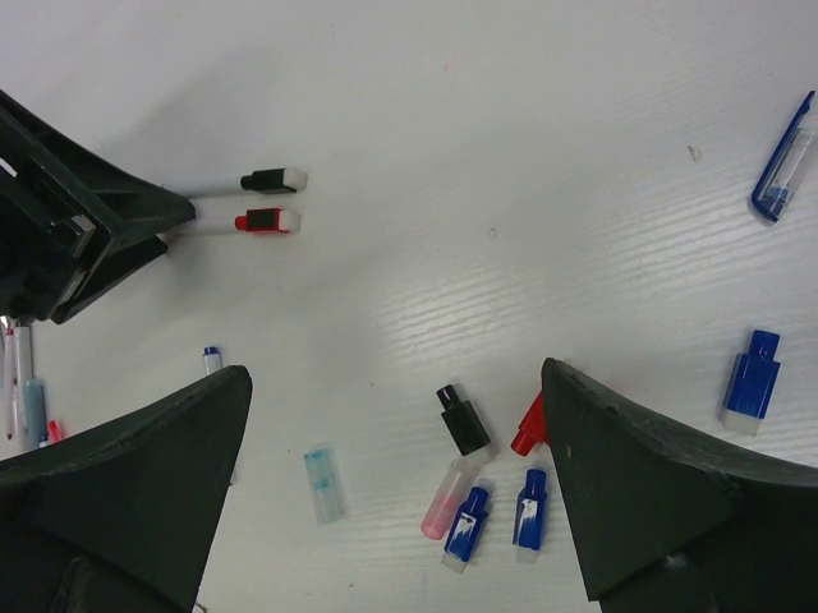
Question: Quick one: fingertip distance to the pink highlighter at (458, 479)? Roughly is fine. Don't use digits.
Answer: Twelve centimetres

